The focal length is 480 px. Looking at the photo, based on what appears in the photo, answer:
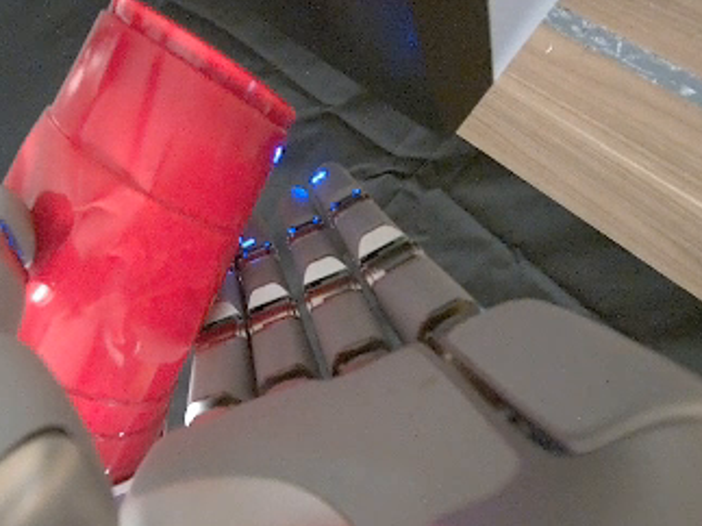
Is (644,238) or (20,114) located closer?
(644,238)

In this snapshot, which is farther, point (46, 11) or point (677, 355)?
point (46, 11)

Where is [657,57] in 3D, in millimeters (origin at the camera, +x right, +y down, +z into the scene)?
(117, -75, 227)

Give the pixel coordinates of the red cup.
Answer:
(140, 227)

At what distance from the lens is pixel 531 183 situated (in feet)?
1.62

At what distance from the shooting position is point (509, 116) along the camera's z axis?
38.8cm

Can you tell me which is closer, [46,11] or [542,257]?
[542,257]

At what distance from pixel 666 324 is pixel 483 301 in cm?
14.4

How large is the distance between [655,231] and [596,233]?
0.360ft

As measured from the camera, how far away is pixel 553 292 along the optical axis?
51.6cm

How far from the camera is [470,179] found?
53.5 centimetres

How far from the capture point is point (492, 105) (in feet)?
1.29

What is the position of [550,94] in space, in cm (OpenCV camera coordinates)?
(11.1, -9.0, 31.8)

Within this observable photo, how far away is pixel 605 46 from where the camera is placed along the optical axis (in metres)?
0.24

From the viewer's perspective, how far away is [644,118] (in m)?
0.27

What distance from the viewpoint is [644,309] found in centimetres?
50.0

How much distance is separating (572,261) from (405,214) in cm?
15.8

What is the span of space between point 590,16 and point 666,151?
94 mm
